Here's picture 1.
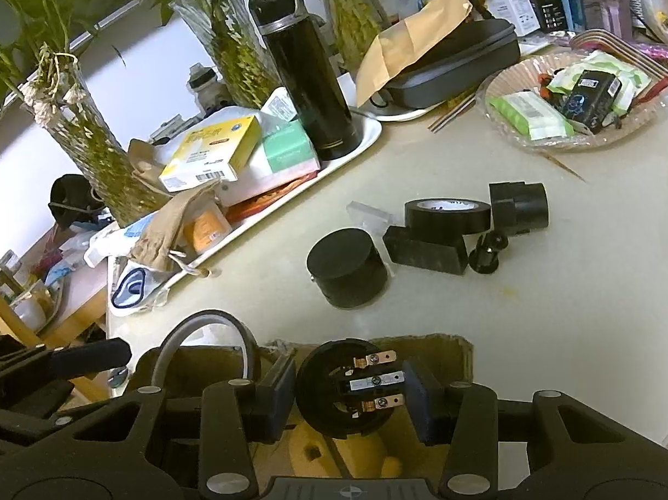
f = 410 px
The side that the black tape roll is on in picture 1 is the right.
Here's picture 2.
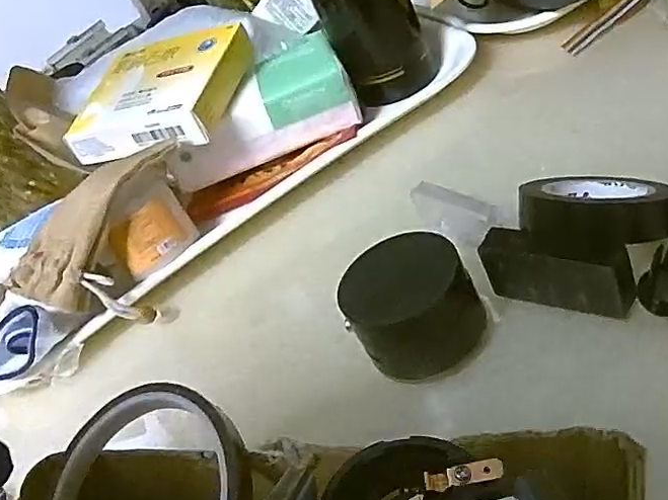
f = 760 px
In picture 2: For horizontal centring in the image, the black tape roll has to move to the left.
